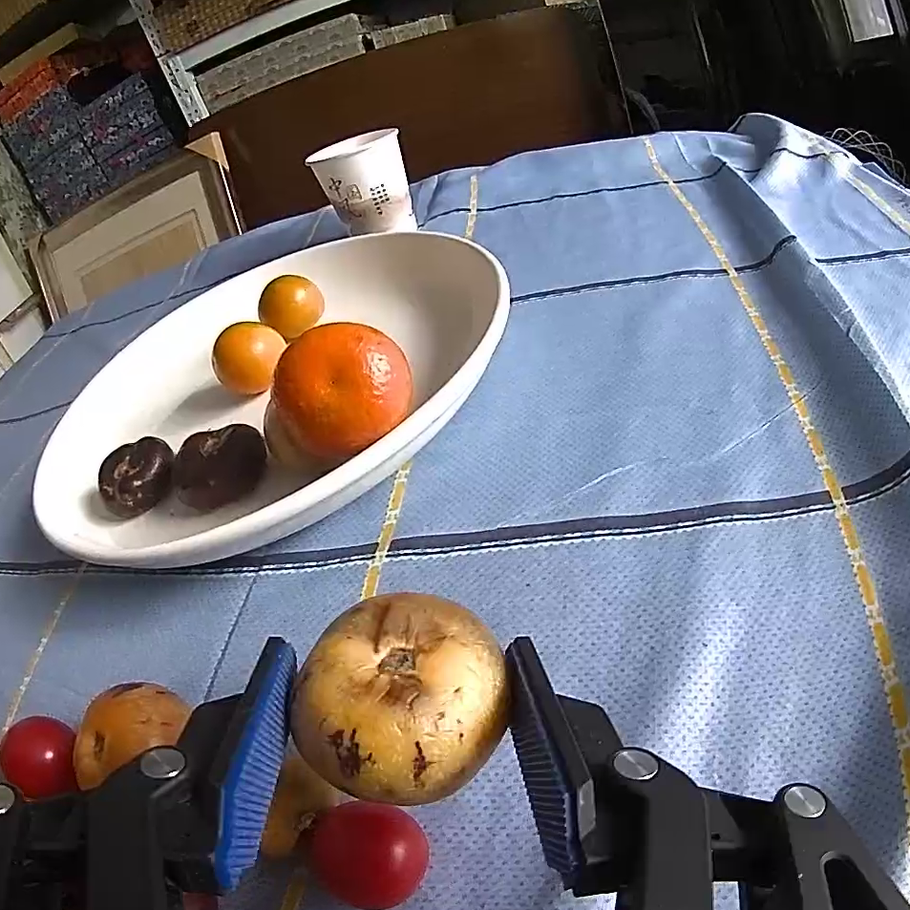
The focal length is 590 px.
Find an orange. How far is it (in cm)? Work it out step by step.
Position in the image: (342, 389)
Endpoints: (283, 423), (399, 348)
Apparent span = √((399 - 283)² + (423 - 348)²) = 138 px
Physical span ≈ 4.5 cm
Depth = focal length × physical span / apparent span = 590 × 4.5 / 138 = 19.2 cm
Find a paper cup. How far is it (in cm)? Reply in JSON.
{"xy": [363, 178], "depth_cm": 37.8}
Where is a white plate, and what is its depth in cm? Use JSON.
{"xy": [433, 290], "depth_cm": 30.2}
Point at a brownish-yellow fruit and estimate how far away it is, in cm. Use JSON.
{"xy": [400, 695], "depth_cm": 10.4}
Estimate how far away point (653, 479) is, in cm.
18.8
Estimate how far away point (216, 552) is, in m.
0.190
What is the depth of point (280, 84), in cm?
103.4
